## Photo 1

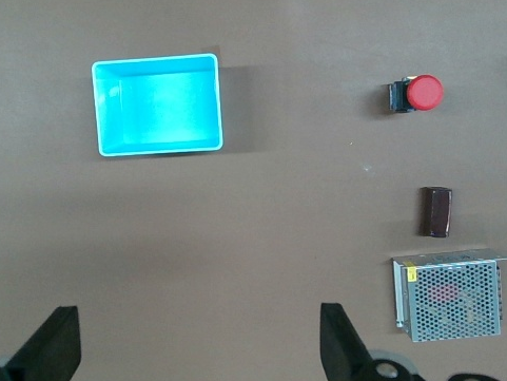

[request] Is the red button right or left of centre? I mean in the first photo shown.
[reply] Right.
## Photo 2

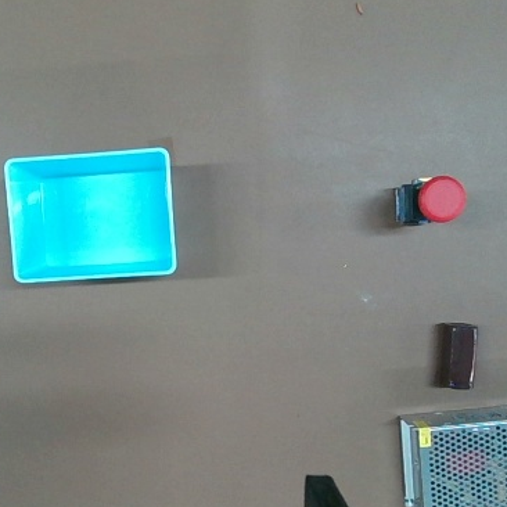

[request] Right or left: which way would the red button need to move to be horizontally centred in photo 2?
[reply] Left.
